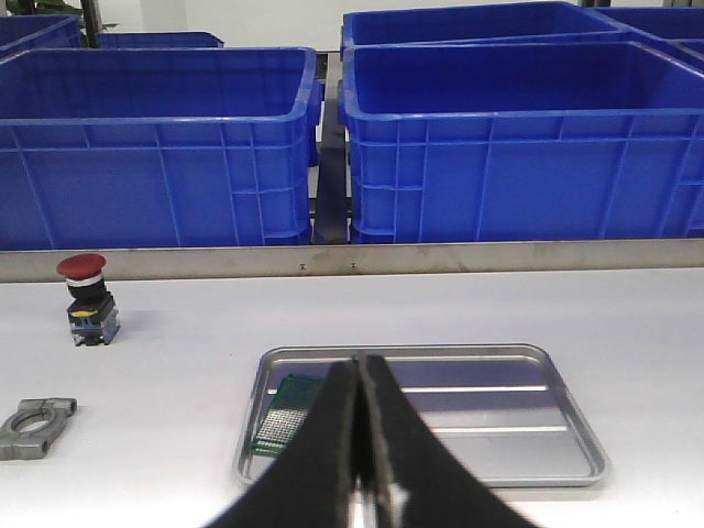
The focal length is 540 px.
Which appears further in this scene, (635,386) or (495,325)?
(495,325)

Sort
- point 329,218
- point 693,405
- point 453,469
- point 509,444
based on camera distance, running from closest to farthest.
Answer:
point 453,469 → point 509,444 → point 693,405 → point 329,218

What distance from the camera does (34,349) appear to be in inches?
19.15

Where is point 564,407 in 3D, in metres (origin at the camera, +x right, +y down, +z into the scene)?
(0.158, 0.114, 0.399)

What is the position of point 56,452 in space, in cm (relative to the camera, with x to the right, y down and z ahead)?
(-19.8, 13.7, 37.1)

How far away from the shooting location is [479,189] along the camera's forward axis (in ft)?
1.897

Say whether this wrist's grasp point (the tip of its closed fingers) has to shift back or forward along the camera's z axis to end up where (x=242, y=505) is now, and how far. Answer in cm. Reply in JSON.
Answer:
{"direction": "back", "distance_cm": 5.0}

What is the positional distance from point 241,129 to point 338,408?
47.9cm

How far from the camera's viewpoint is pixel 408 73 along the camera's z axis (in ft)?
2.669

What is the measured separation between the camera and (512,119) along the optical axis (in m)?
0.532

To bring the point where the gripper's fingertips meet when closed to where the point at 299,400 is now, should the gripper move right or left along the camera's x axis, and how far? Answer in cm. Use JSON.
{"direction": "left", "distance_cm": 4.0}

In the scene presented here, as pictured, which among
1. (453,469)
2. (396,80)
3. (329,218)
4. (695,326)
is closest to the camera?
(453,469)

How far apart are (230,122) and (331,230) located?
17.3cm

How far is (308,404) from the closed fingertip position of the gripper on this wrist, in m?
0.303

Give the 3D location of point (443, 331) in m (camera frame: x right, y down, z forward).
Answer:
(0.088, 0.074, 0.503)

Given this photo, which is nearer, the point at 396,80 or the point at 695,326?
the point at 695,326

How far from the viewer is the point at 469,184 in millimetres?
574

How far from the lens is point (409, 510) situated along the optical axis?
0.064 m

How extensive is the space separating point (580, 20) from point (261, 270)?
763 mm

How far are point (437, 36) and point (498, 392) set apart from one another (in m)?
0.861

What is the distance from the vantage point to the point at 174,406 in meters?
0.413

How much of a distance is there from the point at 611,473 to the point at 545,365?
104mm

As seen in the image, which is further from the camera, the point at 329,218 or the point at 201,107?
the point at 201,107

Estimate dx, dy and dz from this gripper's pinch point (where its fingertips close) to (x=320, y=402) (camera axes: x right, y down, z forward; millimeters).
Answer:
(-8, -6, -23)

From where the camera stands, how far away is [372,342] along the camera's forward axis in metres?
0.488

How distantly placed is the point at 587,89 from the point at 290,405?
680 mm

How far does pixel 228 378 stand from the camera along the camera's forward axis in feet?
1.451
